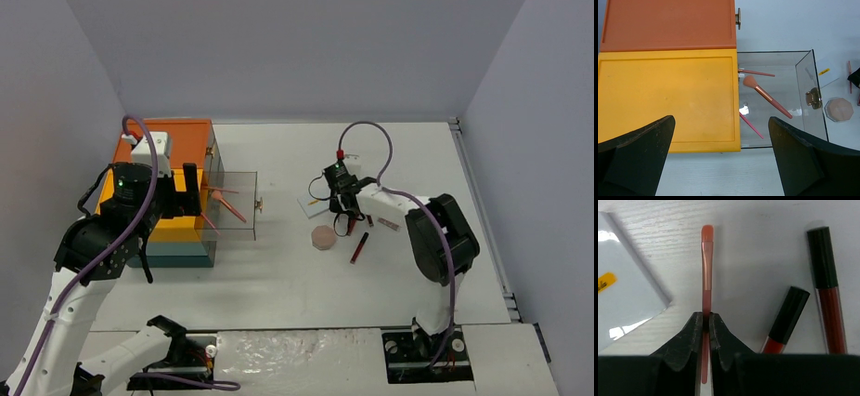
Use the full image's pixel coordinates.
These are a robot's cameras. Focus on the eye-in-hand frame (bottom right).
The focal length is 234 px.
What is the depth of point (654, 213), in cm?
15.1
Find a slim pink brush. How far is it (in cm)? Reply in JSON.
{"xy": [707, 272], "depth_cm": 15.5}
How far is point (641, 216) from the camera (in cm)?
15.1
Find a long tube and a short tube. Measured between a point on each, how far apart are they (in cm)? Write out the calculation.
Long tube: at (827, 287), depth ≈ 14.9 cm
Short tube: at (783, 325), depth ≈ 15.7 cm
Gap across the image ≈ 3.7 cm
Depth gap = 15.7 - 14.9 = 0.8 cm
Total distance = √(gap across the image² + depth gap²) = √(3.7² + 0.8²) = 3.8 cm
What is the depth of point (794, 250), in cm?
15.3
